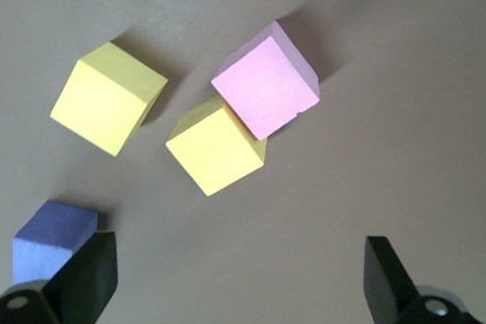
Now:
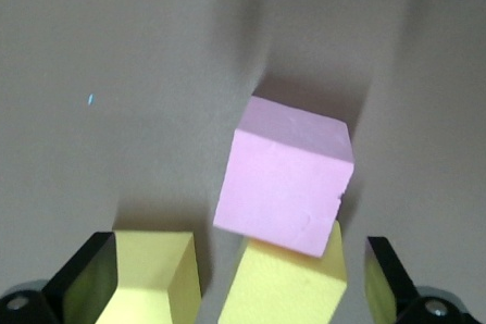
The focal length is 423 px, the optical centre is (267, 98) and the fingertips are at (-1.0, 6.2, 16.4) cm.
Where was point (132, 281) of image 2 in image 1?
[124, 83]
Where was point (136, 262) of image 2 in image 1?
[127, 74]
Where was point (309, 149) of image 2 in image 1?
[301, 75]
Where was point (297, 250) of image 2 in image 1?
[249, 128]
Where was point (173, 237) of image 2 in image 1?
[154, 74]
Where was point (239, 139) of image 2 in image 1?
[268, 43]
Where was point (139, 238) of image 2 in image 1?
[130, 60]
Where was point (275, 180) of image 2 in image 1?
[269, 80]
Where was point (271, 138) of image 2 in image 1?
[285, 55]
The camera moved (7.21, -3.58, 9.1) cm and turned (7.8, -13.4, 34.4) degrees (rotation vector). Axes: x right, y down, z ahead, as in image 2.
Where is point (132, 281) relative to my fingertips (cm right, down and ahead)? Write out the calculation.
In image 1: (124, 83)
Lens distortion: small
Corrected for the turn = (124, 83) rotated by (-7.8, 13.4, -34.4) degrees = (254, 190)
Shift in x = 254 - 132 = 122 px
Pixels from centre = 254 - 267 = -13 px
Depth = (focal length * move right - pixels from centre * move ahead) / shift = (423 * 7.21 - (-13) * 9.1) / 122 = (3049.83 - (-118.3)) / 122 = 3168.13 / 122 = 26.0 cm
Right of the camera = (x - centre x) * depth / focal length = (132 - 267) * 26.0 / 423 = -8.3 cm
Down from the camera = (y - centre y) * depth / focal length = (281 - 98) * 26.0 / 423 = 11.2 cm
From the fingertips = (right, down, depth) - fingertips = (-8.3, 11.2, 26.0) - (-1.0, 6.2, 16.4) = (-7.3, 5.0, 9.6) cm
Would closing now pinch that exact spot? no
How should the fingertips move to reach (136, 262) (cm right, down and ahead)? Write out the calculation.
In image 1: (127, 74)
Lens distortion: small
Corrected for the turn = (127, 74) rotated by (-7.8, 13.4, -34.4) degrees = (251, 181)
Shift in x = 251 - 136 = 115 px
Pixels from centre = 251 - 267 = -16 px
Depth = (focal length * move right - pixels from centre * move ahead) / shift = (423 * 7.21 - (-16) * 9.1) / 115 = (3049.83 - (-145.6)) / 115 = 3195.43 / 115 = 27.8 cm
Right of the camera ≈ -8.7 cm
Down from the camera ≈ 10.9 cm
From the fingertips = (right, down, depth) - fingertips = (-8.7, 10.9, 27.8) - (-1.0, 6.2, 16.4) = (-7.7, 4.7, 11.4) cm
Would closing now pinch that exact spot? no
